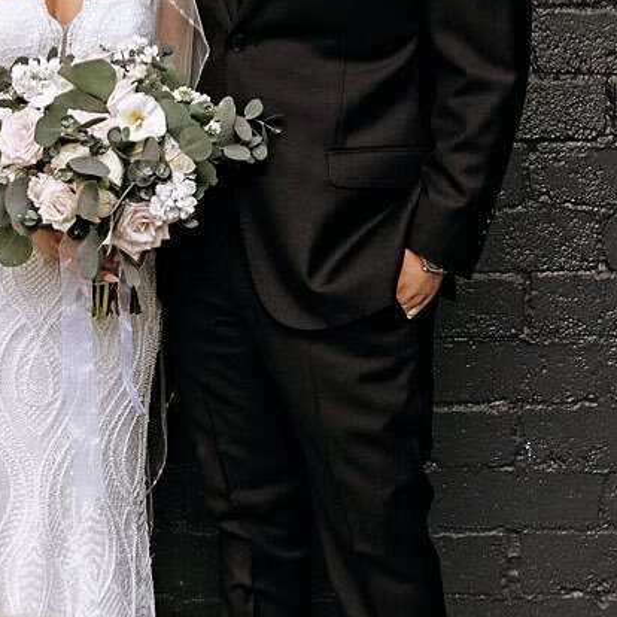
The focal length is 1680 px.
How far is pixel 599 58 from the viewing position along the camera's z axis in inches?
149

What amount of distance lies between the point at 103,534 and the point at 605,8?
5.27 feet

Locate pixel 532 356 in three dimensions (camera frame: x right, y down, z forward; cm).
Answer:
(51, 11, 391)

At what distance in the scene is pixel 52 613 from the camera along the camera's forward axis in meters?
3.22

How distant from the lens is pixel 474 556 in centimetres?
398

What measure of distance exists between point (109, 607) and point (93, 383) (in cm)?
44

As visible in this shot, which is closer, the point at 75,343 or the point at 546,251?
the point at 75,343

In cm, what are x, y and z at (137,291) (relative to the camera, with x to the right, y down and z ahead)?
(-33, -3, 325)

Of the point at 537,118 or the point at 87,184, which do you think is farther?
the point at 537,118

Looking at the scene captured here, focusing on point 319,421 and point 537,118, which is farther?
point 537,118

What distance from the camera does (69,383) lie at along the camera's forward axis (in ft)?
10.5

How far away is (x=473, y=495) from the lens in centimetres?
396

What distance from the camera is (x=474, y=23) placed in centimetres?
302

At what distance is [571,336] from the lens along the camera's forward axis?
3.91 m

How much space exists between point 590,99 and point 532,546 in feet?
3.41

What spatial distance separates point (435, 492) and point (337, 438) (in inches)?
30.8

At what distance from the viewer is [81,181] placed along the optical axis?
286 cm

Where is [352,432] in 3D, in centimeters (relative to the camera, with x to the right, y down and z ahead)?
(8, 24, 321)

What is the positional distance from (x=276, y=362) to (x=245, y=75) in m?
0.55

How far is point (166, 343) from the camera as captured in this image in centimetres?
362

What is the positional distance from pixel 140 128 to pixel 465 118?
1.93ft
